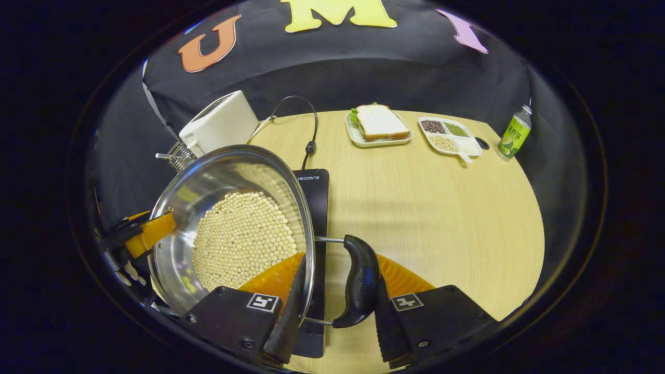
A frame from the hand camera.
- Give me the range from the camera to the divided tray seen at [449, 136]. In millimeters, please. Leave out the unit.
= 333
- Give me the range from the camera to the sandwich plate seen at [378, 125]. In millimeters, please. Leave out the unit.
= 341
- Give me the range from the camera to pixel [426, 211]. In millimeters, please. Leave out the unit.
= 254
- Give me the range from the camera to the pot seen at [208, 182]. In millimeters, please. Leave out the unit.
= 205
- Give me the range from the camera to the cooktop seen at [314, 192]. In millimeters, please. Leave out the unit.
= 235
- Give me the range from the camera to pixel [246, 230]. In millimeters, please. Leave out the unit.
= 194
